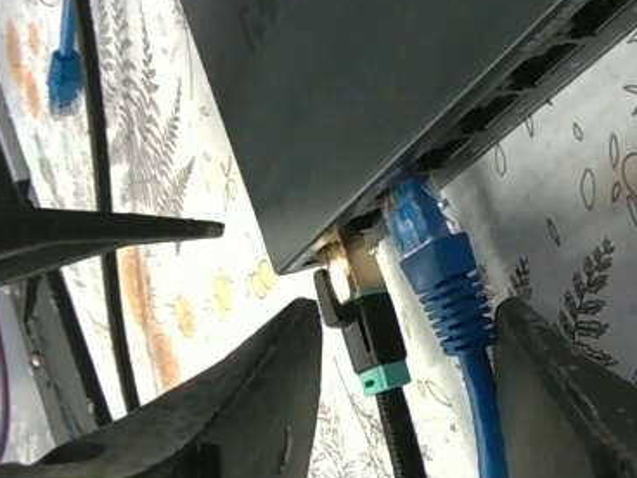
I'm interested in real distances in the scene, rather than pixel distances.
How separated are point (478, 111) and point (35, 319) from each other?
487 mm

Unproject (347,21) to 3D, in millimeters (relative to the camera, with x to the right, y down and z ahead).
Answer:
(6, -40, 136)

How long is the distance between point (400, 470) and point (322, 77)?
83 millimetres

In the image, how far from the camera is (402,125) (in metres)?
0.127

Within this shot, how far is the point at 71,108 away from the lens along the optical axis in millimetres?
390

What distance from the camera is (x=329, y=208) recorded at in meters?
0.151

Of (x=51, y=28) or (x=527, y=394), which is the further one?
(x=51, y=28)

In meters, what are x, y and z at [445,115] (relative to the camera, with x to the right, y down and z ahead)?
(0.021, -0.020, 0.119)

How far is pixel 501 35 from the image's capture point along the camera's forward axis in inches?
4.12

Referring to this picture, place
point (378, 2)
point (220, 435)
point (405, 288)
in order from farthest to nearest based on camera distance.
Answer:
point (405, 288) > point (378, 2) > point (220, 435)

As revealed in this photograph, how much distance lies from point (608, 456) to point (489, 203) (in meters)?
0.085

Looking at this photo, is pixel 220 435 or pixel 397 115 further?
pixel 397 115

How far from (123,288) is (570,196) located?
0.927 ft

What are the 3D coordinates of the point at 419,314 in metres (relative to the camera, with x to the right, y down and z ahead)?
(0.024, 0.018, 0.176)

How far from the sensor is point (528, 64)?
0.117 metres

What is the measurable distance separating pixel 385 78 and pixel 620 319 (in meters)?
0.059

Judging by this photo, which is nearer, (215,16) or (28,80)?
(215,16)

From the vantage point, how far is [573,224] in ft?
0.430

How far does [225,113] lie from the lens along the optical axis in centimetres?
18.5

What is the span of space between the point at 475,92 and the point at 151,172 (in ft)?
0.720

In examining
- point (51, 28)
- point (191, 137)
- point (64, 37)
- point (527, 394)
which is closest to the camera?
point (527, 394)

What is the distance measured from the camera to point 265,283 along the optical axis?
242mm

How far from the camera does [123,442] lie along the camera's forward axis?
8.1 cm
